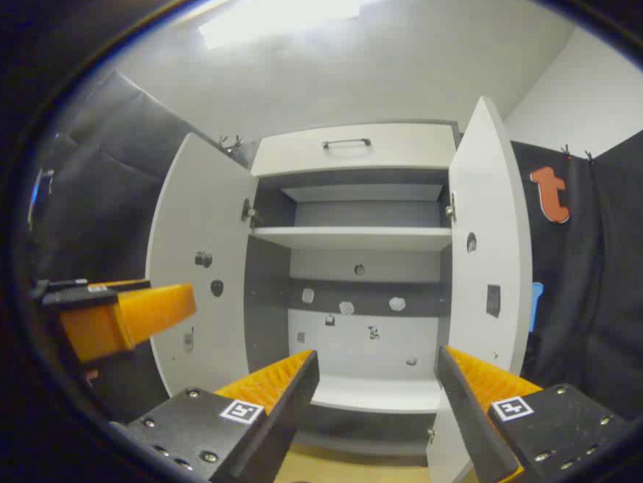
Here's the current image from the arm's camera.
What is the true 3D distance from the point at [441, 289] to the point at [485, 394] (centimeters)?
Looks like 62.9 cm.
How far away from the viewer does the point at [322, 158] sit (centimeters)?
Around 51.6 cm.
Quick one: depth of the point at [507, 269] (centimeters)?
Estimated at 17.1 cm.
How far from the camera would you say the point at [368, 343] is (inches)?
Its depth is about 25.8 in.
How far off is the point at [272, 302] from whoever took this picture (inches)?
Roughly 26.6 in.
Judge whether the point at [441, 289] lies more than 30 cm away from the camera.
yes
